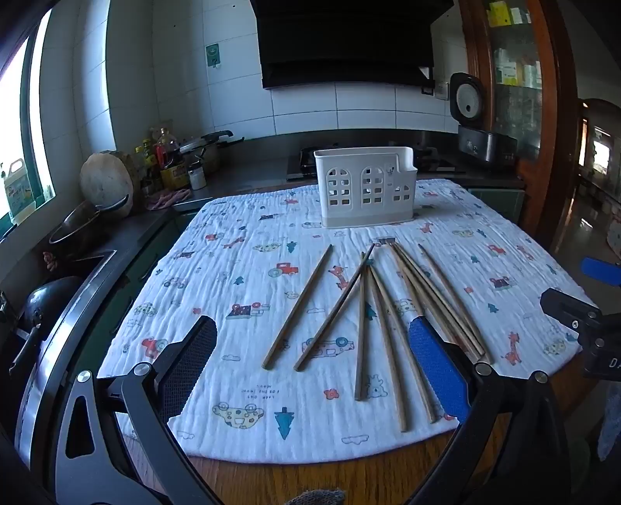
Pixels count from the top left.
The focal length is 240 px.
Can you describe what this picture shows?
A robot gripper faces a kitchen counter covered with a white printed cloth, on which lie several wooden sticks and a white plastic basket.
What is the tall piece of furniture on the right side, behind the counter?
A wooden cabinet with glass doors
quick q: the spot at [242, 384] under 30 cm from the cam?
Yes
